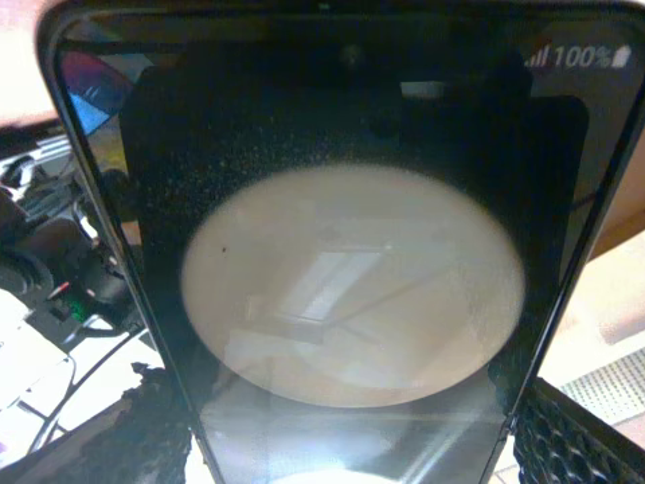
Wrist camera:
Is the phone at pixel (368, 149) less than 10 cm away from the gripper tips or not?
Yep
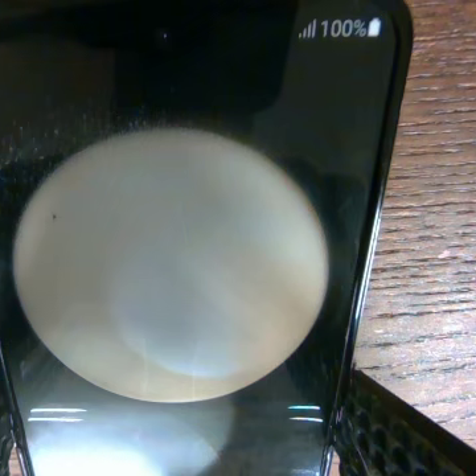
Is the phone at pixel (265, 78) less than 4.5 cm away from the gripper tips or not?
Nope
